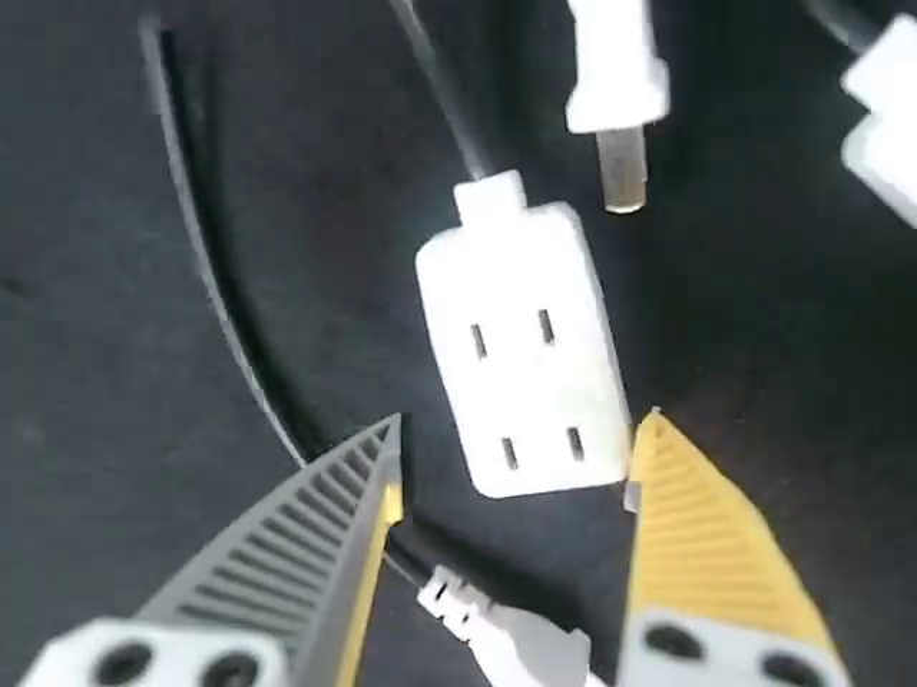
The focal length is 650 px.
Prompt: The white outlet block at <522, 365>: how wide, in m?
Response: Roughly 0.030 m

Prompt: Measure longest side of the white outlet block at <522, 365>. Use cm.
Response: Roughly 5.6 cm

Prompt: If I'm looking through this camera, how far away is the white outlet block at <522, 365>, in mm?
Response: Roughly 112 mm

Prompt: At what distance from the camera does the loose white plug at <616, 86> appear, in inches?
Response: Roughly 3.7 in

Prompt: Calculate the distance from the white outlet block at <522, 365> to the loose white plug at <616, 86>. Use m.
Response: Roughly 0.046 m

